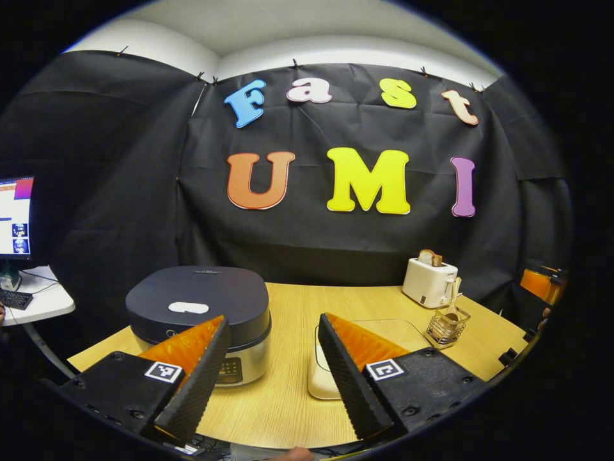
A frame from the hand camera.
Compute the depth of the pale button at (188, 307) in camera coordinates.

181 millimeters

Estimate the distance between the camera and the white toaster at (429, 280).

533 millimeters

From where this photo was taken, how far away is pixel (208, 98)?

825 millimeters

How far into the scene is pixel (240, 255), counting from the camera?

823 millimeters

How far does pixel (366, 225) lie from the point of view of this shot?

751 millimeters

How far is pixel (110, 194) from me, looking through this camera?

540 millimeters

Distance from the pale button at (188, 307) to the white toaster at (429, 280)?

630 millimeters

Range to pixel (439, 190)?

663 millimeters

